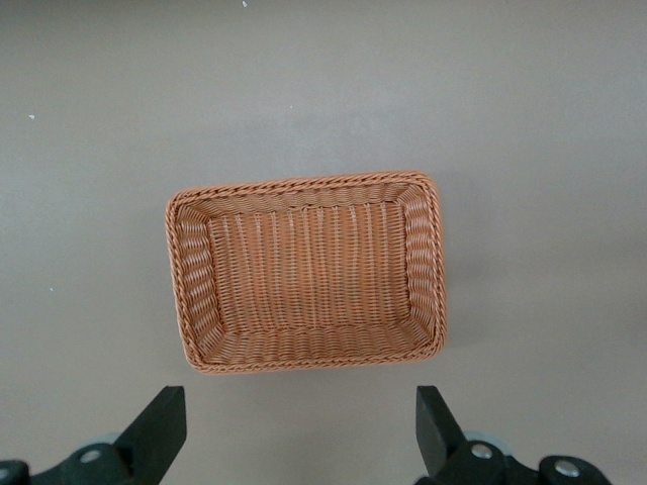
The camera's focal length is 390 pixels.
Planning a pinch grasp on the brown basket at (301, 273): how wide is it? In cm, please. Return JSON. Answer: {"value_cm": 24.0}
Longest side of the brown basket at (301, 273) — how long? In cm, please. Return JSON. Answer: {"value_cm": 33.9}
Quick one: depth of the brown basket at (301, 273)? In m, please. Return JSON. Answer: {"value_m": 0.551}
